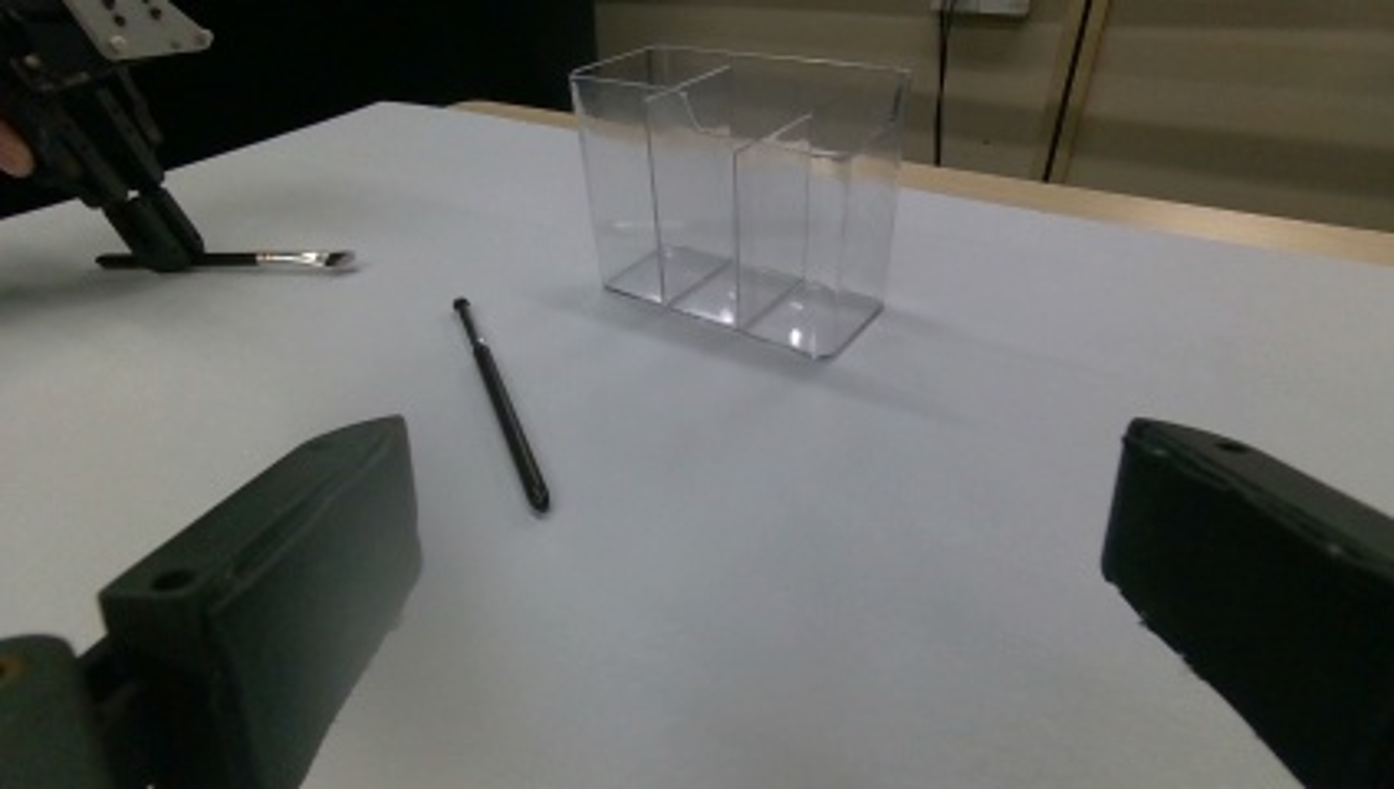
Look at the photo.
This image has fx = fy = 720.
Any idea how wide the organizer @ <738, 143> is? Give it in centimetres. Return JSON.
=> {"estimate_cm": 13.0}
